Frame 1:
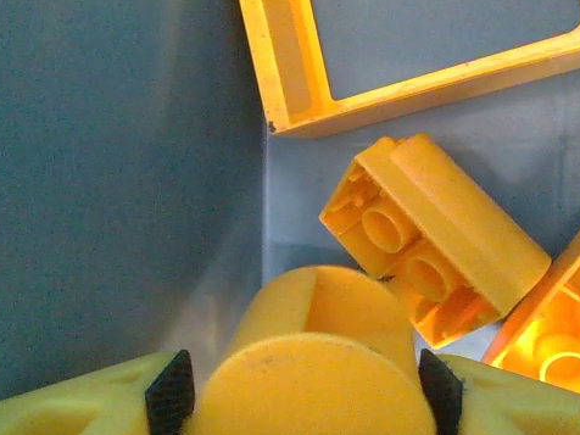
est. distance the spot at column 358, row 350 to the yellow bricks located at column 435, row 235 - 43 mm.
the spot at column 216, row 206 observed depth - 136 mm.
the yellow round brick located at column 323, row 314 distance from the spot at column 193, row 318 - 54 mm.
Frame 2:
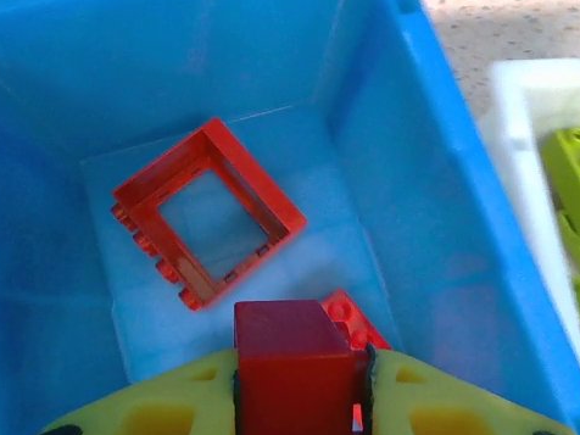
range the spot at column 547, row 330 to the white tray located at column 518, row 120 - 87 mm.
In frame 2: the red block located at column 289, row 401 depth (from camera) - 77 mm.
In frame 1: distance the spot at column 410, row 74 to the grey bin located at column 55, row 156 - 97 mm.
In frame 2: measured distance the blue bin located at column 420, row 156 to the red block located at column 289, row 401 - 107 mm.
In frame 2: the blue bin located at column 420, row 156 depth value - 160 mm.
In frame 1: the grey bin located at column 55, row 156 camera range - 88 mm.
